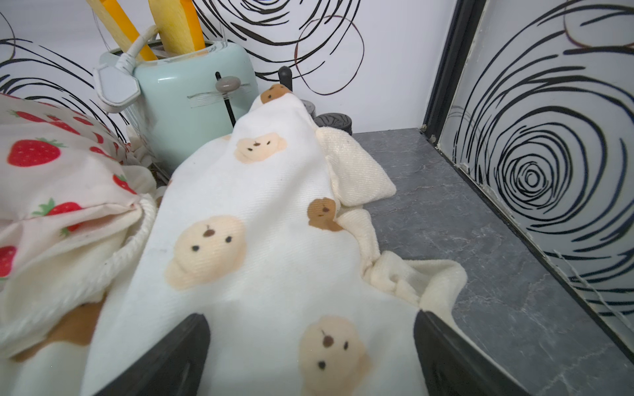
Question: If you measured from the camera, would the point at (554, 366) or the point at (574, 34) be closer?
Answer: point at (554, 366)

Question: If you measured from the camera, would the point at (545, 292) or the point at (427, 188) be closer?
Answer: point at (545, 292)

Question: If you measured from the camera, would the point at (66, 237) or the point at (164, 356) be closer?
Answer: point at (164, 356)

